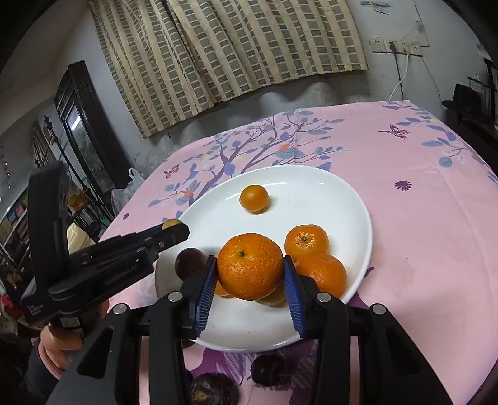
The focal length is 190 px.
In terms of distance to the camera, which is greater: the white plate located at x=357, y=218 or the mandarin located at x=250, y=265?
The white plate
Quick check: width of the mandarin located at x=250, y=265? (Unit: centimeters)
4.0 centimeters
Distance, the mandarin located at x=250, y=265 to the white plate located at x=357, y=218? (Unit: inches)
5.1 inches
